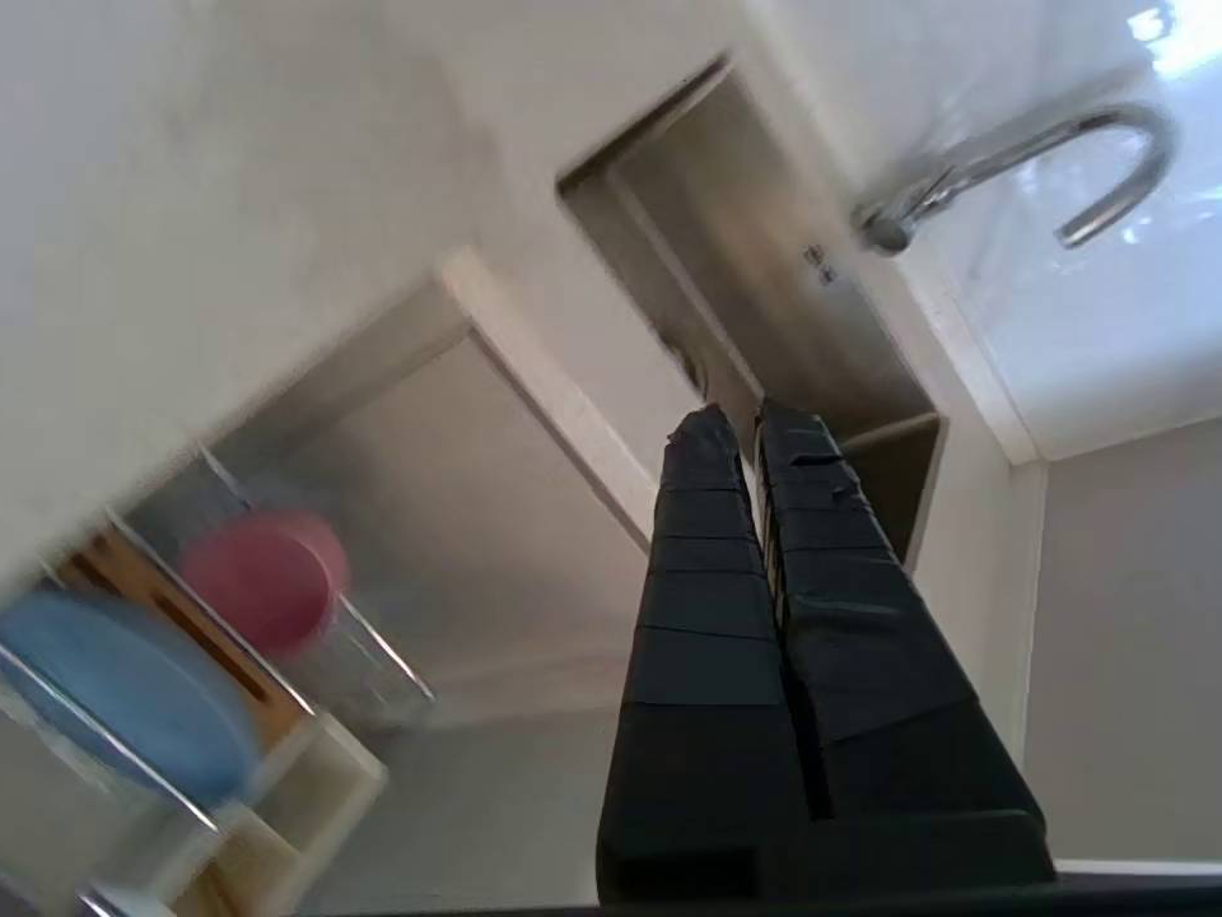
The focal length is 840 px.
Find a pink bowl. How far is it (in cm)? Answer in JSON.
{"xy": [264, 568], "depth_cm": 63.0}
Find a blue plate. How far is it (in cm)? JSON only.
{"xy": [101, 647], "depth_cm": 51.2}
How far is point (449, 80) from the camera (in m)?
0.546
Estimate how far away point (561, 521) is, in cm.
68.7
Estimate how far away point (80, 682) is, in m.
0.540
